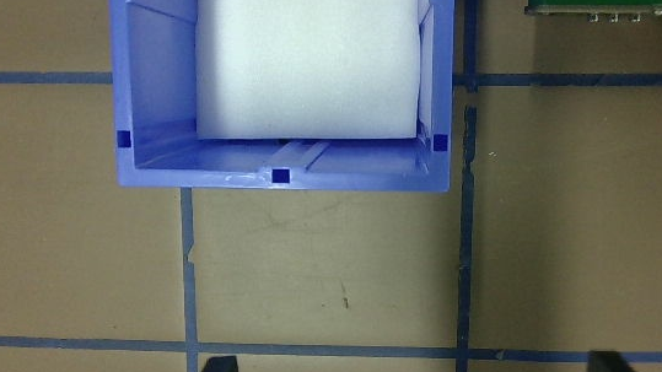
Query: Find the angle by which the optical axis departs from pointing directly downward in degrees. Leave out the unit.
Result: 13
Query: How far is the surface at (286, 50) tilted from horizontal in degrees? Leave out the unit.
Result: 2
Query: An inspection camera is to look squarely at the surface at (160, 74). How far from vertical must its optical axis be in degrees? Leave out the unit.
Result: 88
